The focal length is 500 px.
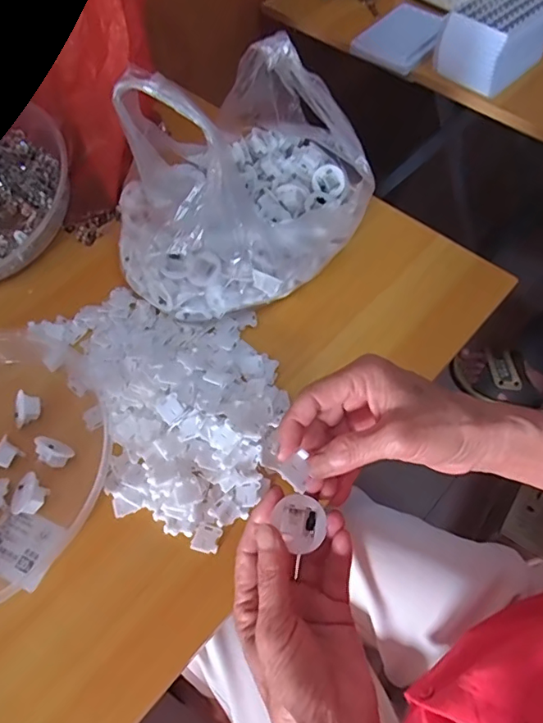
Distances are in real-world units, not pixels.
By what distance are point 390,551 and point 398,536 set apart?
0.017m

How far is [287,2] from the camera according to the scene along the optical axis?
80.0cm

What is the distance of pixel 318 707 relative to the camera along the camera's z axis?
24.4 cm

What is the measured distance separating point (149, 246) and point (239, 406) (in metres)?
0.172

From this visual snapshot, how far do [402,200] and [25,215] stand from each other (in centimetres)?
81.6

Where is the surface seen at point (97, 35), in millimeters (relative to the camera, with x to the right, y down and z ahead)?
(-173, -323, 496)

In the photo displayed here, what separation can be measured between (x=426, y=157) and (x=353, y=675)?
98.5cm

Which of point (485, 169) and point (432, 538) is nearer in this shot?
point (432, 538)

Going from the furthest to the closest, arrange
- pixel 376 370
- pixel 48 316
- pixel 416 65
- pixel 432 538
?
pixel 416 65, pixel 48 316, pixel 432 538, pixel 376 370

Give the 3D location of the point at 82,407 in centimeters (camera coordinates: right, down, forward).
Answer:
(-17.1, 4.2, 45.1)

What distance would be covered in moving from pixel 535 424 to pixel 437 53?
0.627 m

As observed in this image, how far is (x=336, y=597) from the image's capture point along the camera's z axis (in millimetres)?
302

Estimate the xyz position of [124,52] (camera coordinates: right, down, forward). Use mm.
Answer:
(-148, -311, 504)

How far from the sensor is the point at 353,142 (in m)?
0.414

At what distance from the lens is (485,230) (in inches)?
44.00

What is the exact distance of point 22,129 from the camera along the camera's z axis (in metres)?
0.573

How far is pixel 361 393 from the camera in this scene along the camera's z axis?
296 millimetres

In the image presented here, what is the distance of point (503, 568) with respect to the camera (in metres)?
0.448

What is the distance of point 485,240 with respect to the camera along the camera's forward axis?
1114 millimetres

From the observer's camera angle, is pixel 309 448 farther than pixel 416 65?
No

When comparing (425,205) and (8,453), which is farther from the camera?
(425,205)

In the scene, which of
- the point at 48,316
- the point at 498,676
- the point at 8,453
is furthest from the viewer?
the point at 48,316

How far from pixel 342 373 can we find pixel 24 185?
0.454 meters
